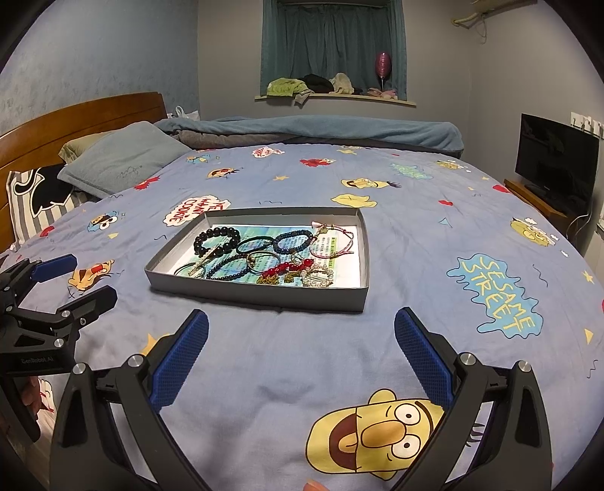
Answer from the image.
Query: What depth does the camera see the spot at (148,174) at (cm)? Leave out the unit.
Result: 79.5
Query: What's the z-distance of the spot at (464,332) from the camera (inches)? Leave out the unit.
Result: 7.5
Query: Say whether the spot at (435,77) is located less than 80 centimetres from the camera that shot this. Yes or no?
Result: no
